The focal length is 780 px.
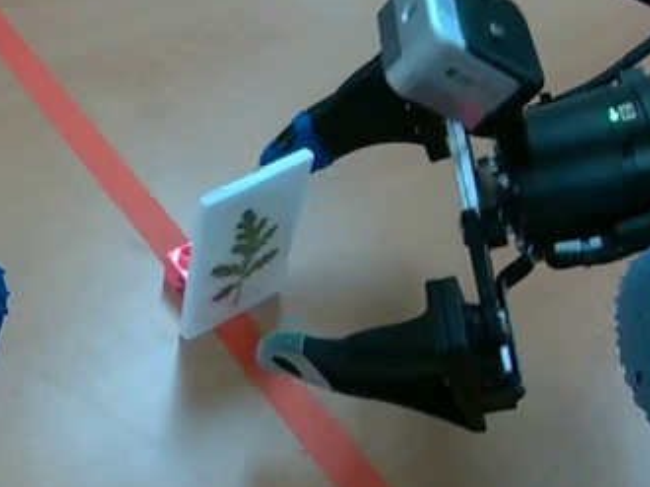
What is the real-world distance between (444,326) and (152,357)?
155mm

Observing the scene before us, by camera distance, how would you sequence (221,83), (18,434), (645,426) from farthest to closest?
(221,83) → (645,426) → (18,434)

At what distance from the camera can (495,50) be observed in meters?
0.245

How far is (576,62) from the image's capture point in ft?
1.866

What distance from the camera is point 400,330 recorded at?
262 mm

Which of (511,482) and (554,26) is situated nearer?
(511,482)

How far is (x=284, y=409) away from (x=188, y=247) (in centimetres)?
9.4

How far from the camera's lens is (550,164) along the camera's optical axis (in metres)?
0.278

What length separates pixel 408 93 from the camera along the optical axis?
255 mm

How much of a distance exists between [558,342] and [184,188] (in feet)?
0.689

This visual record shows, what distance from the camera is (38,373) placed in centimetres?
33.0

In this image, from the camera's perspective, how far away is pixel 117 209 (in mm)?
399

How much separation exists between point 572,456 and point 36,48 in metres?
0.379

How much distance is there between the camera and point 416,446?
13.70 inches

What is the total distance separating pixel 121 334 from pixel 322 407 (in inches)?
3.86

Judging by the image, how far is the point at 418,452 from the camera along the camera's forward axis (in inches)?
13.62

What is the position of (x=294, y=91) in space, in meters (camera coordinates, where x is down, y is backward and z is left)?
(-0.095, -0.488, 0.020)

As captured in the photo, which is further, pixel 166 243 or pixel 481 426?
pixel 166 243

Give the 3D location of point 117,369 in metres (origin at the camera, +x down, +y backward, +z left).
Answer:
(0.057, -0.340, 0.093)

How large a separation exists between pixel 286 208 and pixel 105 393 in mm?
113

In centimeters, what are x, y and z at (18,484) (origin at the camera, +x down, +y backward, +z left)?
(9.6, -29.9, 12.2)

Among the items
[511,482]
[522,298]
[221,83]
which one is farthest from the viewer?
[221,83]

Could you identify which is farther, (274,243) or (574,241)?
(274,243)
